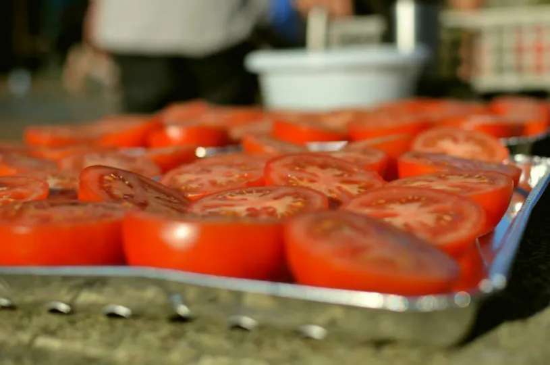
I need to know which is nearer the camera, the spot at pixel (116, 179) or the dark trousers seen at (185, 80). the spot at pixel (116, 179)
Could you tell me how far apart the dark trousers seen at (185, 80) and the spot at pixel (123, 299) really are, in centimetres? around 145.8 cm
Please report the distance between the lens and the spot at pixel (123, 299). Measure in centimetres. around 113.7 cm
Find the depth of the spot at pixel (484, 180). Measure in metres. around 1.292 m
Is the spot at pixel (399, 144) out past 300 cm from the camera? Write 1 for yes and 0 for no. 0
